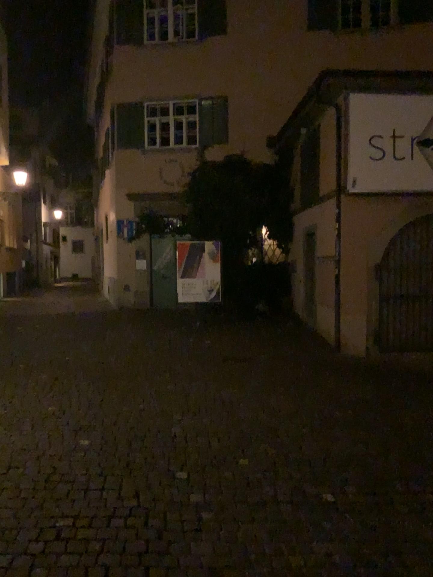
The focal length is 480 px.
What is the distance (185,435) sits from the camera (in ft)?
13.9

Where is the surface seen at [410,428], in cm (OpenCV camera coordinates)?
(188, 141, 462)

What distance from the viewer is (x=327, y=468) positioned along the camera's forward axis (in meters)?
3.73

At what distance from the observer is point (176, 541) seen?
8.78 feet

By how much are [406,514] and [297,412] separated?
1.86 meters

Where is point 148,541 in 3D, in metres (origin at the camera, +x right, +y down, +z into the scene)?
(-0.37, 1.43, 2.65)

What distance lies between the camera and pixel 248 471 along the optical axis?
361 centimetres

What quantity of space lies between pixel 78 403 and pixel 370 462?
2.81 meters

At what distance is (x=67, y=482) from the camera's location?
10.6 ft

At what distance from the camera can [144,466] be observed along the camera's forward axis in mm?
3566

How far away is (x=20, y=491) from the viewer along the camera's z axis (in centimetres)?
309

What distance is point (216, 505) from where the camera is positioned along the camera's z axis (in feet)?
10.2

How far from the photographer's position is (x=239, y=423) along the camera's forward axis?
4.58 m

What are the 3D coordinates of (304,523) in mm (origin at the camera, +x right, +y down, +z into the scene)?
(547, 1481, 2949)
